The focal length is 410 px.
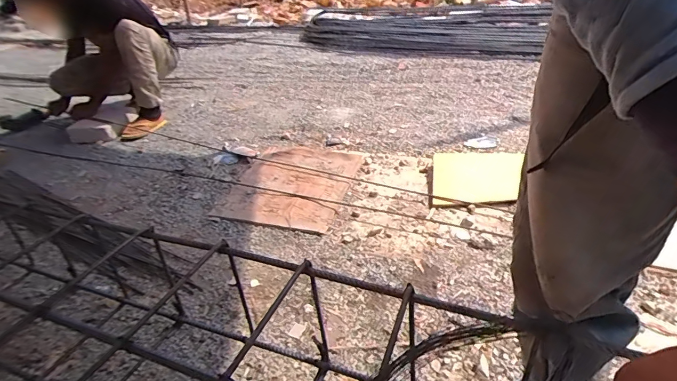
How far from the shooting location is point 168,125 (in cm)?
188.1

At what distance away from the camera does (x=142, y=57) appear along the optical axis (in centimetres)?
170.6

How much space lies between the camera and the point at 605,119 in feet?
1.124

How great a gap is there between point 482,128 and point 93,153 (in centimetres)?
159.6

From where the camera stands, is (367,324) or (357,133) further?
(357,133)

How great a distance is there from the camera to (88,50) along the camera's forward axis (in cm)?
191.6

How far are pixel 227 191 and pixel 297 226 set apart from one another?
32.7cm

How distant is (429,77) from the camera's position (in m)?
2.134

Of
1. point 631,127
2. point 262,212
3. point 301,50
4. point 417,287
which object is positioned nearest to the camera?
point 631,127

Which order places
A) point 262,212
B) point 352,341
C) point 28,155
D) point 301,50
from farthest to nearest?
1. point 301,50
2. point 28,155
3. point 262,212
4. point 352,341

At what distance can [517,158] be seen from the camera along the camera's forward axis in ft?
4.603

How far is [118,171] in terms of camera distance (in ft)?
5.057

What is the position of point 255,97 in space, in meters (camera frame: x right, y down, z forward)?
(-0.432, -0.485, 2.122)

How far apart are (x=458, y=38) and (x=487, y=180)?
166.1cm

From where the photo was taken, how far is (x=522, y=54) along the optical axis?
7.491 ft

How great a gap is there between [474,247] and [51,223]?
1356 mm

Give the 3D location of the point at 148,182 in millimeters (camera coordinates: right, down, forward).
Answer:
(-686, -30, 1473)

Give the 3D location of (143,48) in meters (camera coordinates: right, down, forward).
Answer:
(-0.815, -0.594, 1.703)

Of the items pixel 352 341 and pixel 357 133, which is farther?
pixel 357 133

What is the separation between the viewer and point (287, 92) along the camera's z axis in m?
2.147

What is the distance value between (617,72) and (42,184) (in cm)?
180.2

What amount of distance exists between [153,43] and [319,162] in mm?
983

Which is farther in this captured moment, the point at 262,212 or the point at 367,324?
the point at 262,212
